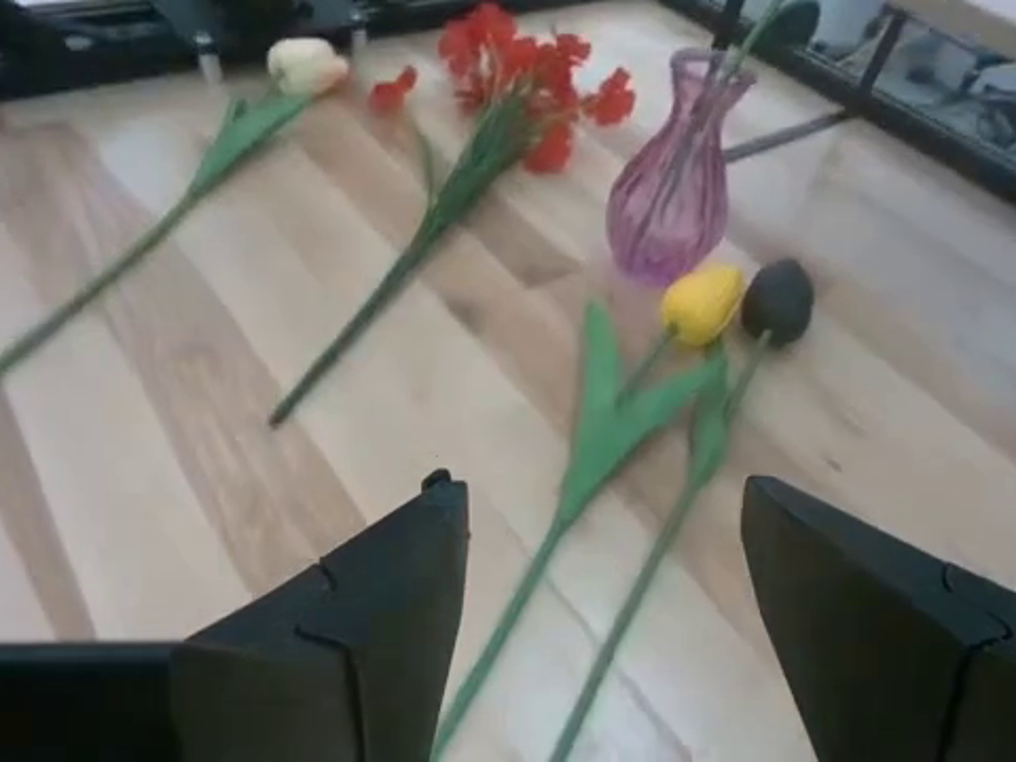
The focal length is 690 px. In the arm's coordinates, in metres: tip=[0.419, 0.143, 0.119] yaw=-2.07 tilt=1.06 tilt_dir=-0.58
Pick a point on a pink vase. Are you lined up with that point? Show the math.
Pink vase: at (667, 195)
Where the gripper would land if lowered vertically: (513, 725)
Gap right in the picture ≈ 0.068 m
Gap up in the picture ≈ 0.241 m
Picture right, in the arm's axes = (cos(yaw), sin(yaw)) = (cos(-2.07), sin(-2.07)) = (-0.479, -0.878)
Picture up, in the arm's axes = (-sin(yaw), cos(yaw)) = (0.878, -0.479)
Move = gap right · picture right + gap up · picture up = 0.068 · (-0.479, -0.878) + 0.241 · (0.878, -0.479) = (0.179, -0.175) m
New position = tip + move = (0.419, 0.143) + (0.179, -0.175) = (0.598, -0.032) m
Distance to move = √(0.179² + (-0.175)²) = 0.250 m
Lined up (within 0.02 m)? 0.250 ≥ 0.02, so no
